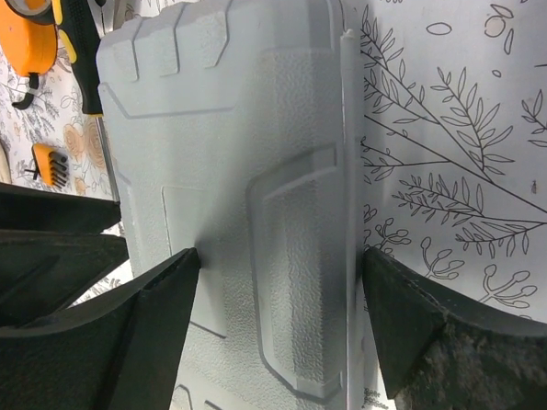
Estimate how far from the lens pixel (x=368, y=257) is. I need it in inches.
5.4 inches
What's the camera depth reading for pixel (x=218, y=47) (inches)?
4.6 inches
Please estimate how far pixel (x=535, y=251) lies from pixel (x=379, y=218). I need it in inches.
2.2 inches
Which one is more distant from the lens: pixel (x=535, y=251) or pixel (x=379, y=218)?
pixel (x=379, y=218)
Work out whether pixel (x=149, y=166) or pixel (x=78, y=371) is the more distant one.
pixel (x=149, y=166)
How far from the camera would you say pixel (x=311, y=407) is (inches)?
5.1 inches
